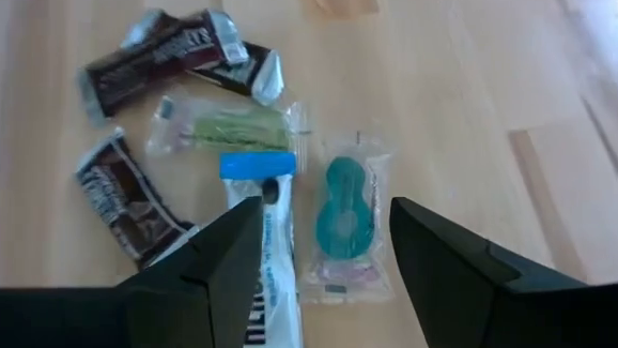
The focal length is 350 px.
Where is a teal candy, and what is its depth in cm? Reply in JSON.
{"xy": [343, 228], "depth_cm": 14.7}
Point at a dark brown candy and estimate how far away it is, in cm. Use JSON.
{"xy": [147, 228], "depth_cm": 14.8}
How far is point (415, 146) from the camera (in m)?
0.167
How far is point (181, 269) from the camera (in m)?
0.063
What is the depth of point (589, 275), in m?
0.146
